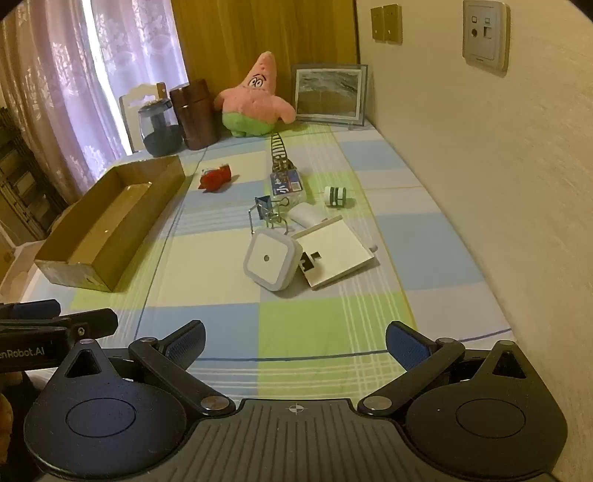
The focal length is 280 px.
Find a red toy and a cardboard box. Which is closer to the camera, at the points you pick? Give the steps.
Red toy: at (213, 180), depth ≈ 50.8 cm
Cardboard box: at (89, 250), depth ≈ 45.2 cm
Depths: 45.2 < 50.8
Answer: cardboard box
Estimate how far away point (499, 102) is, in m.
0.208
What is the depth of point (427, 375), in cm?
6.6
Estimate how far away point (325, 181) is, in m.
0.498
